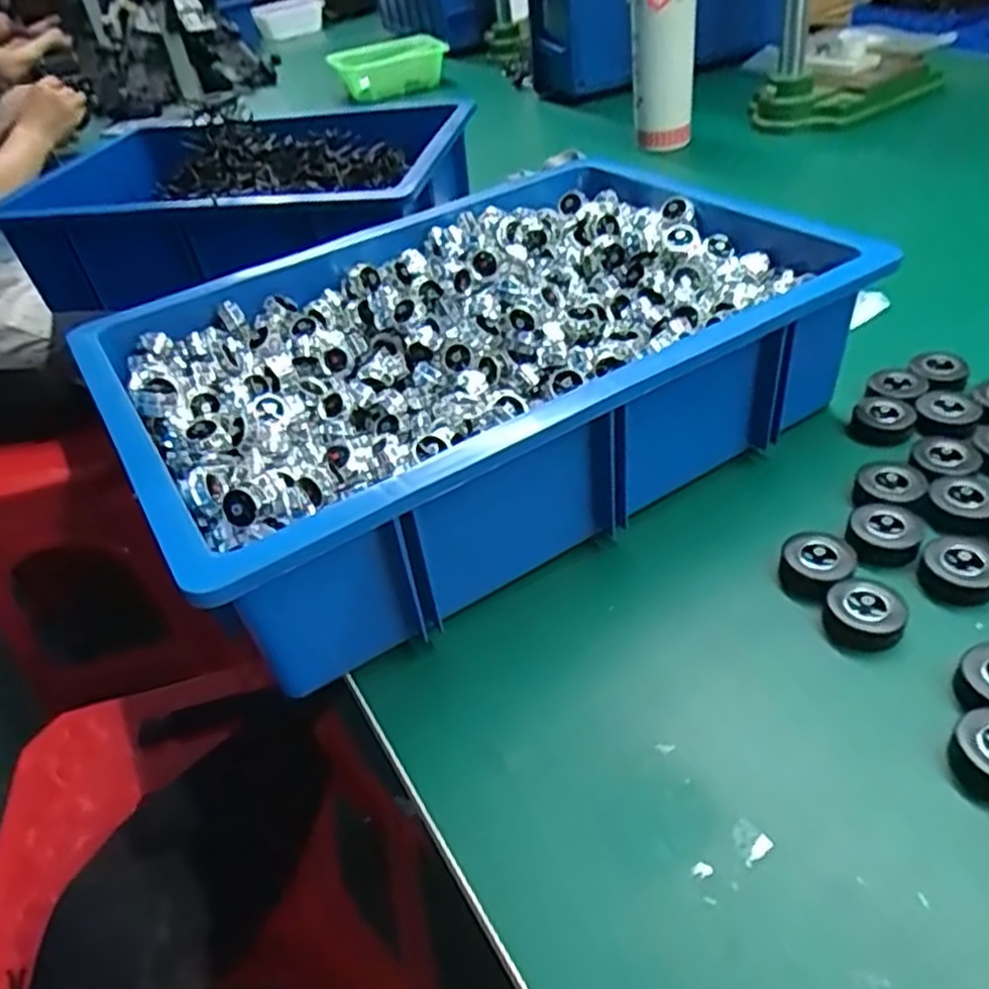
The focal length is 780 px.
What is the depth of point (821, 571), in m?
0.410
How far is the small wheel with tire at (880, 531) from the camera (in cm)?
42.7
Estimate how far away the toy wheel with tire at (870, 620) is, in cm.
38.9
